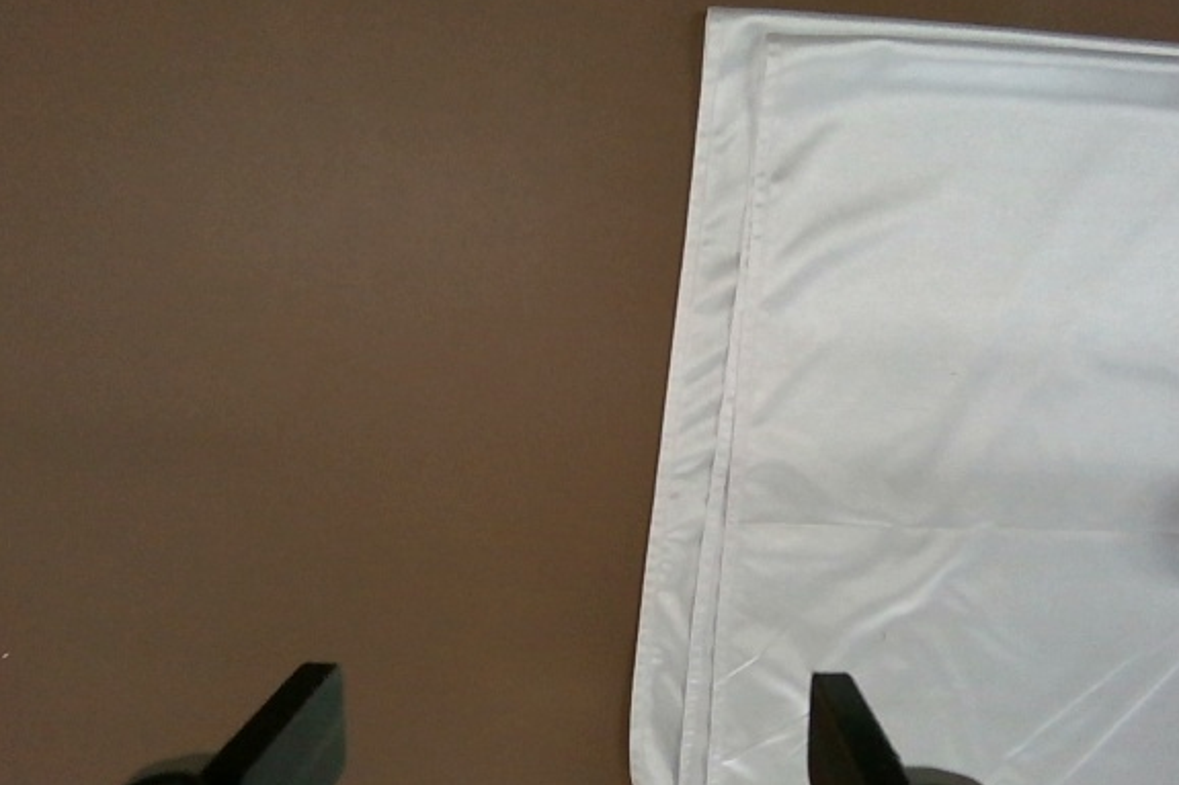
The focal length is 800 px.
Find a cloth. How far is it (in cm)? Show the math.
Pixel: (974, 384)
Edges: (954, 27), (954, 769)
Size in pixels = 769 - 27 = 742 px
Actual size ~ 57.3 cm
Distance from the camera = focal length * actual size / size in pixels = 800 * 57.3 / 742 = 61.8 cm
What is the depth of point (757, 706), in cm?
64.1
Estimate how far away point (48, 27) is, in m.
0.563
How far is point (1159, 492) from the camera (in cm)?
60.6
